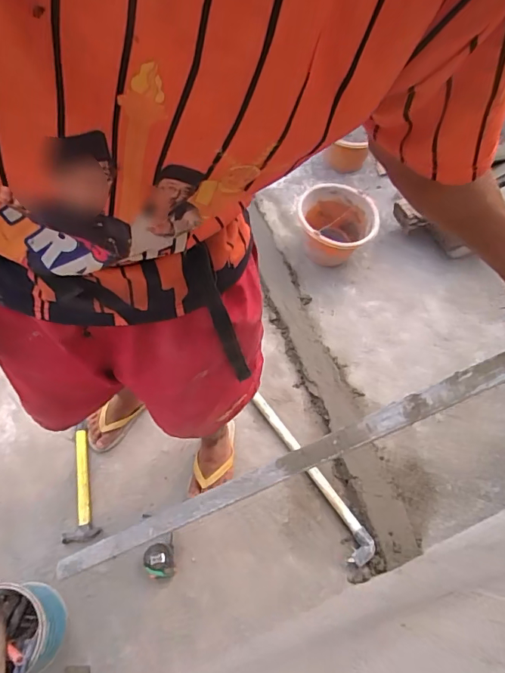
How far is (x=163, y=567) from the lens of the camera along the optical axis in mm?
1086

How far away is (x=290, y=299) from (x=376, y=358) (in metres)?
0.325

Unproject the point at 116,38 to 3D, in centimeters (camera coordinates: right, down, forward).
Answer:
(-6.0, -13.2, 20.5)

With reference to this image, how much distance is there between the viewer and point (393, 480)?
1212 mm

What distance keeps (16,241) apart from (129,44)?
0.777ft

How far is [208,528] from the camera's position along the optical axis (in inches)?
46.49

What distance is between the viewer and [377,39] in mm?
231

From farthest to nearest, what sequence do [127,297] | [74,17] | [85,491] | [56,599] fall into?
[85,491] → [56,599] → [127,297] → [74,17]

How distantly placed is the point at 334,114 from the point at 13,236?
27.8cm

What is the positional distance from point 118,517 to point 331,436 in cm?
72.4

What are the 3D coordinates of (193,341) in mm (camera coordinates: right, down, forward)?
(-73, 6, 576)

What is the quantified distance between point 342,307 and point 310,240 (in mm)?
269

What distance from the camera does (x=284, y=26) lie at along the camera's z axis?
206mm

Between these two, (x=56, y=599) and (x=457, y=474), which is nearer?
(x=56, y=599)

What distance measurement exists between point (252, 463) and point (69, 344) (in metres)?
0.809

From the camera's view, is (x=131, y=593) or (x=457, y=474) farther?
(x=457, y=474)

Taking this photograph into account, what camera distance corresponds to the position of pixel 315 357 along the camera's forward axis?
4.508 feet

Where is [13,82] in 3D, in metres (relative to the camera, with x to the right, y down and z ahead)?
(-0.107, -0.114, 0.207)

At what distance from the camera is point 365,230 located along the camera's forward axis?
1536 mm

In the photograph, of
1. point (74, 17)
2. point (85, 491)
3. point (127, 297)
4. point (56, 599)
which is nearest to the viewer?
point (74, 17)

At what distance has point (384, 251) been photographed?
1625 millimetres

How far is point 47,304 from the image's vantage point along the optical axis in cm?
48.9

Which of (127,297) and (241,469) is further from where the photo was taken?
(241,469)
